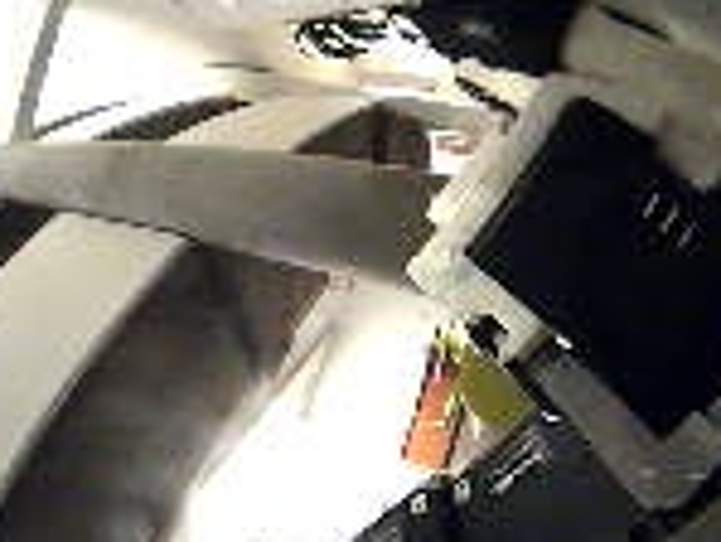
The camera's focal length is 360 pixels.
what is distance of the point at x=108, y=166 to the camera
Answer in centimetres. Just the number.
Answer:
213.0
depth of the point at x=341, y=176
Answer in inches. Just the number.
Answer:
71.1
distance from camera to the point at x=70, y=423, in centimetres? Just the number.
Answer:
138.5
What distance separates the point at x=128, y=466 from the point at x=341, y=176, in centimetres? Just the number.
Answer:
215.3
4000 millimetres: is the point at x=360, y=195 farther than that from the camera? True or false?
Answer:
false
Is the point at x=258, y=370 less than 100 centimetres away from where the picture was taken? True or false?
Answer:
false
